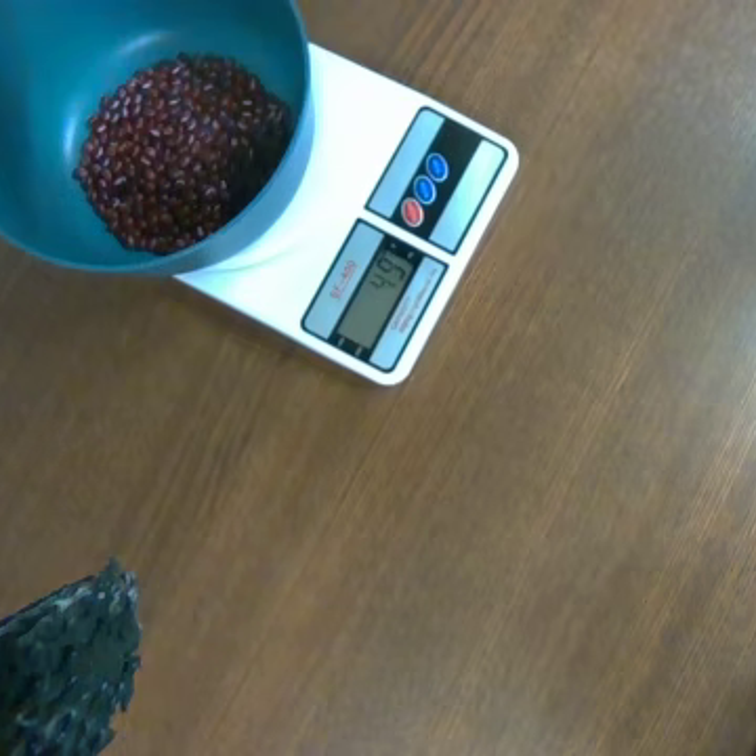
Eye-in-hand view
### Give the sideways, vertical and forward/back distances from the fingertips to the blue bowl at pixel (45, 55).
20.9 centimetres to the left / 6.9 centimetres up / 30.2 centimetres forward

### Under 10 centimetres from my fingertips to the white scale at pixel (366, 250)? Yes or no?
No

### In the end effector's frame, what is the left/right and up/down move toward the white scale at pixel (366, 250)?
5.2 centimetres to the left / 2.7 centimetres down

